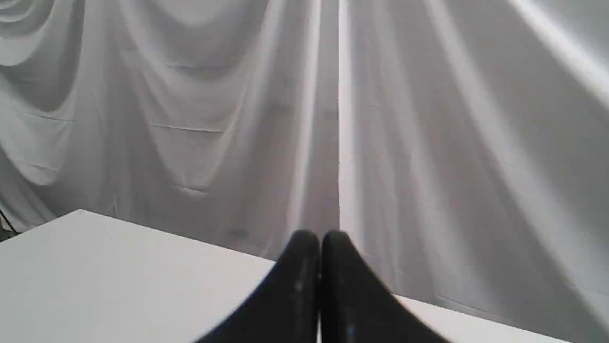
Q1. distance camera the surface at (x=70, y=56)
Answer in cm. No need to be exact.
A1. 158cm.

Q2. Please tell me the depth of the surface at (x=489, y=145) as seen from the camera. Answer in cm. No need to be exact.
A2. 87cm.

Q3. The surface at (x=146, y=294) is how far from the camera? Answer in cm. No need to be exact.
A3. 81cm.

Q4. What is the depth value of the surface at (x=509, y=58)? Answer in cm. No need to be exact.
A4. 82cm.

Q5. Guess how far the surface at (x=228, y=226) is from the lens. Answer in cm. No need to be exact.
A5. 137cm.

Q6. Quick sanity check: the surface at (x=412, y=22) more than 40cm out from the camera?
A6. Yes.

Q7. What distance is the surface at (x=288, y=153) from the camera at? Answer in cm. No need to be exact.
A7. 114cm.

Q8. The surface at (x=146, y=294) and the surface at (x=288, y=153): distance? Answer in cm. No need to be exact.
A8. 47cm.

